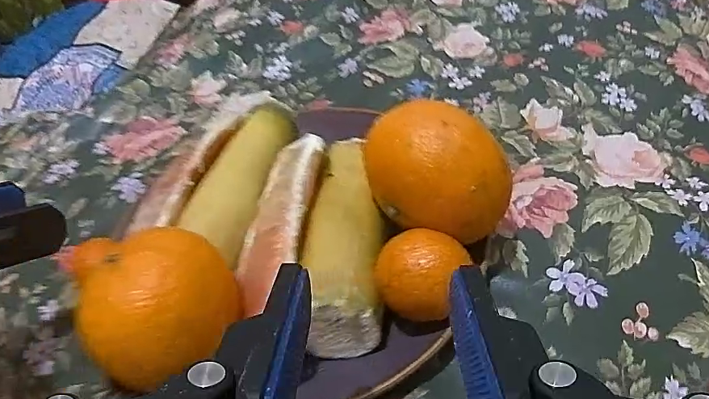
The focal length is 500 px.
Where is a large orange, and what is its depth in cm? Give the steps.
Position in the image: (435, 169)
Edges: (364, 149), (511, 188)
Size in the image = √((511 - 364)² + (188 - 149)²) = 152 px
Physical size ≈ 6.0 cm
Distance from the camera = focal length · physical size / size in the image = 500 · 6.0 / 152 = 19.7 cm
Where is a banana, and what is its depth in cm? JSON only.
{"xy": [346, 224], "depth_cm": 20.4}
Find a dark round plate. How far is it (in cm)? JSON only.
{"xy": [337, 392], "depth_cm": 16.6}
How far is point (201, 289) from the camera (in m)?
0.16
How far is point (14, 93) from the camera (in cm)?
77.7
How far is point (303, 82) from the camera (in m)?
0.37
